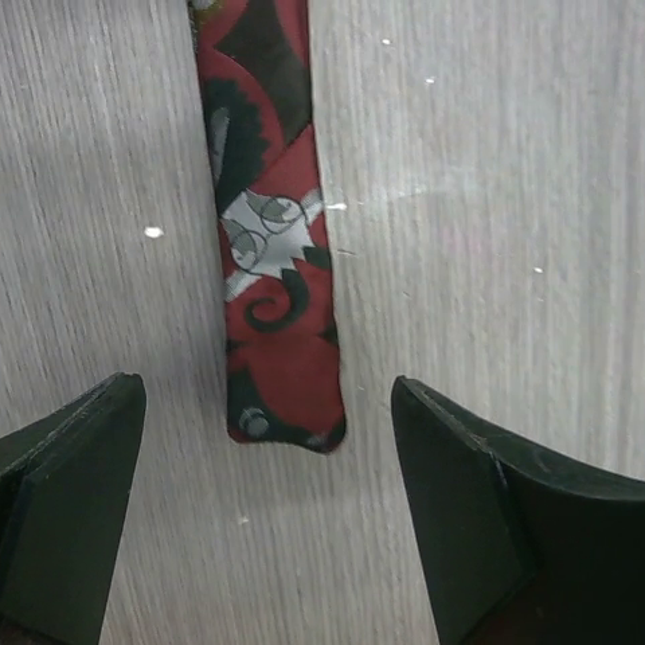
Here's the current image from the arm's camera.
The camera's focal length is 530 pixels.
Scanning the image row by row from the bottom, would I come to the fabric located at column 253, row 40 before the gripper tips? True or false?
false

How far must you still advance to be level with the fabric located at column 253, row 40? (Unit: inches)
around 3.2 inches

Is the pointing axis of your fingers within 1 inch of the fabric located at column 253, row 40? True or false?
false

